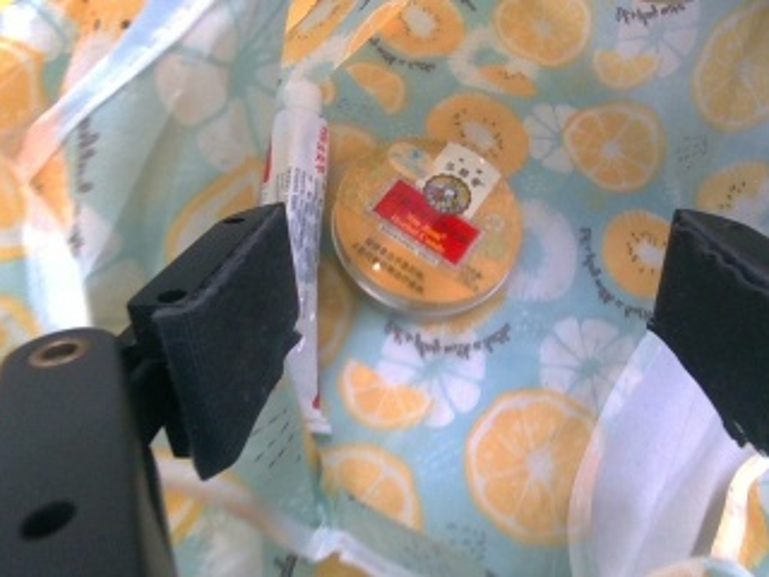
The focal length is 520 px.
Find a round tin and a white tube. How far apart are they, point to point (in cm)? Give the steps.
Round tin: pixel (426, 224), depth ~ 19.0 cm
White tube: pixel (296, 181), depth ~ 18.9 cm
Difference across the image ~ 4.9 cm
Depth difference = 19.0 - 18.9 = 0.1 cm
Distance = sqrt(difference across the image**2 + depth difference**2) = sqrt(4.9**2 + 0.1**2) = 4.9 cm
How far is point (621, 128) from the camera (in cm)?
25.2
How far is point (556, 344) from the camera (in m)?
0.21
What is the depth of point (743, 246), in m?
0.09
